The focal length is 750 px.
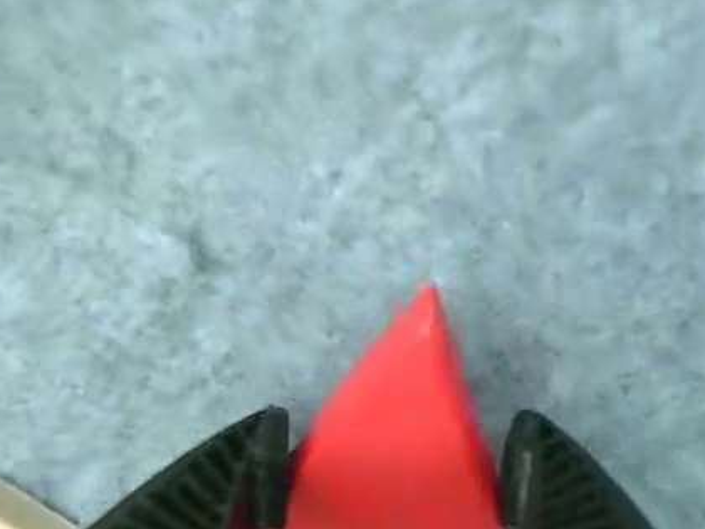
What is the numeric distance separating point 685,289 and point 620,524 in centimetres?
4.3

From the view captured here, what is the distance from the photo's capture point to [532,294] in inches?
4.72

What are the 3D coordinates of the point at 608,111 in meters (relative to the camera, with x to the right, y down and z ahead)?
(0.036, -0.022, 0.109)

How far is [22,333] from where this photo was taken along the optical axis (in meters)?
0.12

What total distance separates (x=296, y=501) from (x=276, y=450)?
0.44 inches

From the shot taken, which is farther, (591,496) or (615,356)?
(615,356)

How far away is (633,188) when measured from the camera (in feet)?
0.37

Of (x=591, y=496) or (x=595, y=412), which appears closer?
(x=591, y=496)

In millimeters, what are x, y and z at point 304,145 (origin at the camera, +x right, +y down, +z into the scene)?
(-7, -17, 110)

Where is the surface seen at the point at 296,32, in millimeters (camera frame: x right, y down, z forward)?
(-8, -31, 104)

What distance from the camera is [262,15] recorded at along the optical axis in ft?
0.34

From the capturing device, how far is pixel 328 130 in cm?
10.9

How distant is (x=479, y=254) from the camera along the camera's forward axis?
0.12 meters

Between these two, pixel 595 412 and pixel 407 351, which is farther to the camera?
pixel 595 412

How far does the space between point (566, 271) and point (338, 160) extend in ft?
0.13

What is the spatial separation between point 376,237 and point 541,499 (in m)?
0.04

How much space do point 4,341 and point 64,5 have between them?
0.05 meters

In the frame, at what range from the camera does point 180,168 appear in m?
0.11

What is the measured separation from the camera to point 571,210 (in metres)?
0.12

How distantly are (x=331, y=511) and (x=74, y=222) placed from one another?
0.06 metres

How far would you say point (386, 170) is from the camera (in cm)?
11.2
